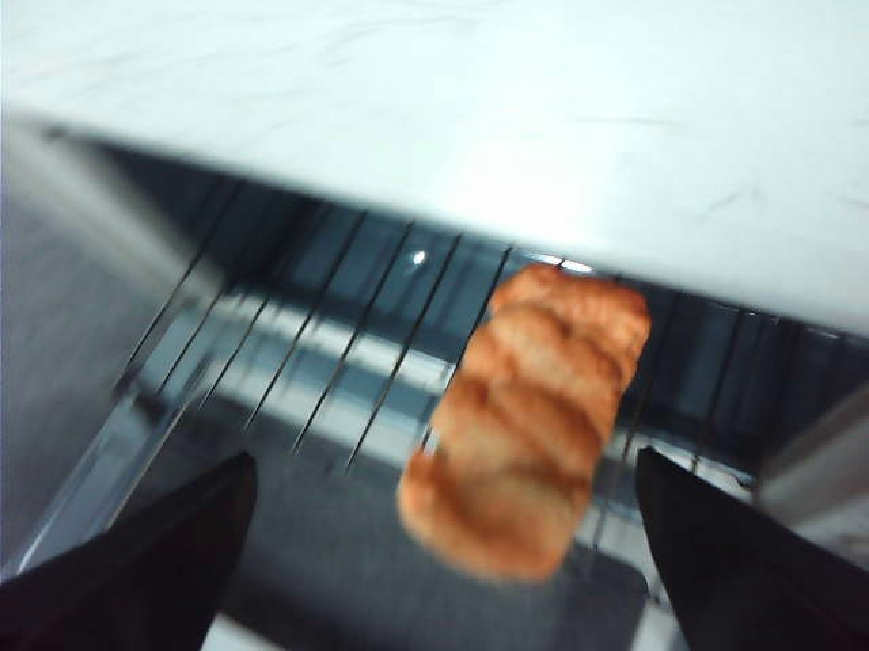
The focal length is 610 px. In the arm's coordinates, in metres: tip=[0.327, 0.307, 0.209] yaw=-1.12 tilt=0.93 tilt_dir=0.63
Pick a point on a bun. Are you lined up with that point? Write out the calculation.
Bun: at (530, 422)
Spot straight below the gripper: (493, 532)
Gap right in the picture ≈ 0.013 m
Gap up in the picture ≈ 0.029 m
Picture right, in the arm's axes = (cos(yaw), sin(yaw)) = (cos(-1.12), sin(-1.12)) = (0.436, -0.900)
Picture up, in the arm's axes = (-sin(yaw), cos(yaw)) = (0.900, 0.436)
Move = gap right × picture right + gap up × picture up = 0.013 × (0.436, -0.900) + 0.029 × (0.900, 0.436) = (0.032, 0.001) m
New position = tip + move = (0.327, 0.307) + (0.032, 0.001) = (0.359, 0.308) m
Distance to move = √(0.032² + 0.001²) = 0.032 m
Lined up (within 0.02 m)? 0.032 ≥ 0.02, so no
